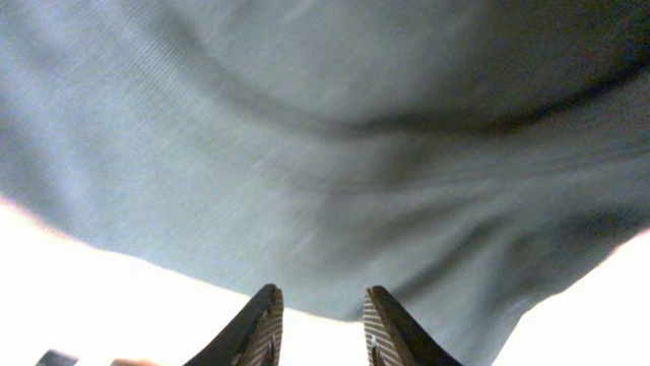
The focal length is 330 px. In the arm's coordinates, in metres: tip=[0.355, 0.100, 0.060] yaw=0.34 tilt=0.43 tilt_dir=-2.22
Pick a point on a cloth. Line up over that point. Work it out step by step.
Cloth: pixel (330, 147)
Going straight down, the gripper lands at: (374, 182)
Gap right in the picture ≈ -0.020 m
Gap up in the picture ≈ 0.013 m
Picture right, in the arm's axes = (cos(yaw), sin(yaw)) = (cos(0.34), sin(0.34)) = (0.943, 0.333)
Picture up, in the arm's axes = (-sin(yaw), cos(yaw)) = (-0.333, 0.943)
Move = gap right × picture right + gap up × picture up = -0.020 × (0.943, 0.333) + 0.013 × (-0.333, 0.943) = (-0.023, 0.006) m
Target = tip + move = (0.355, 0.100) + (-0.023, 0.006) = (0.332, 0.106) m
Length of the move = √((-0.023)² + 0.006²) = 0.024 m
Lined up already (within 0.02 m)? 0.024 ≥ 0.02, so no
